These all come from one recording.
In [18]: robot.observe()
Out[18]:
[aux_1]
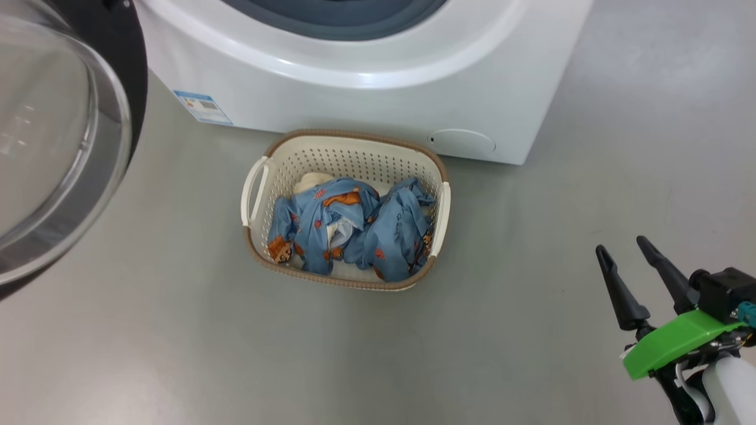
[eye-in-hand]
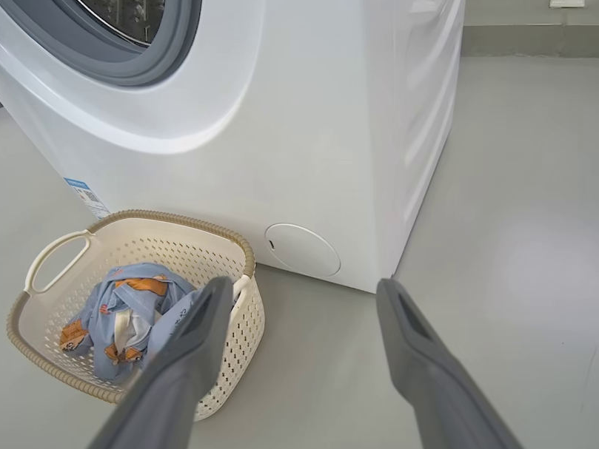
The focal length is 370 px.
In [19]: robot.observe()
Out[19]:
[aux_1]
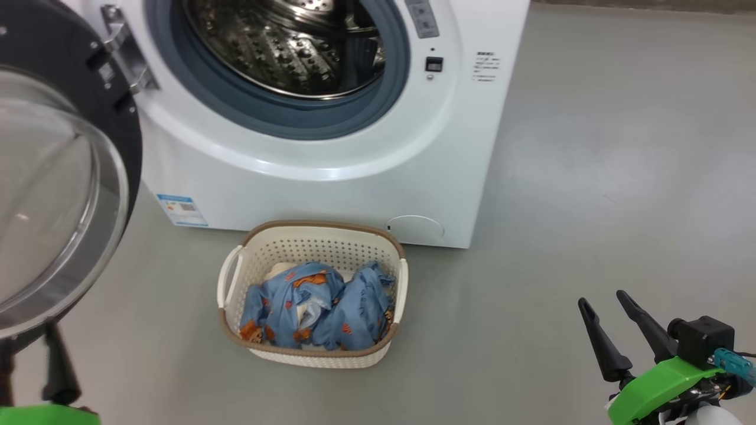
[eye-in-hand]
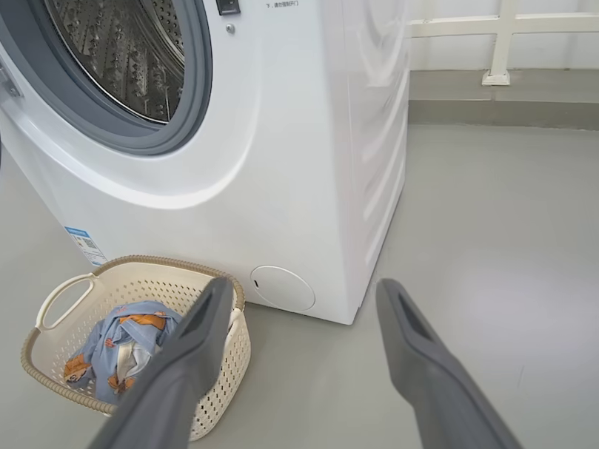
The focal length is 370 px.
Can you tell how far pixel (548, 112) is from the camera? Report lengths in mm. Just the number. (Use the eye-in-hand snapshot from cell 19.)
937
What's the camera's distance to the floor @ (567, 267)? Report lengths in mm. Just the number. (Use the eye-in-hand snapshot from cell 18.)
465
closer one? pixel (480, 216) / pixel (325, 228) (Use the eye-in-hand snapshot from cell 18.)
pixel (325, 228)
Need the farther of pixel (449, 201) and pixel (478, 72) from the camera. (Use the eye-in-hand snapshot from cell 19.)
pixel (478, 72)
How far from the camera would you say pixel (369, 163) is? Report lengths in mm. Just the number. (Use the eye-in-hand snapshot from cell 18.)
312
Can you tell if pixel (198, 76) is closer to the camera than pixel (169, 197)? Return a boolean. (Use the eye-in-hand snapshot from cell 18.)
True
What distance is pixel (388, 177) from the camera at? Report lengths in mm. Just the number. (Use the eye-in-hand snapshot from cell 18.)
359
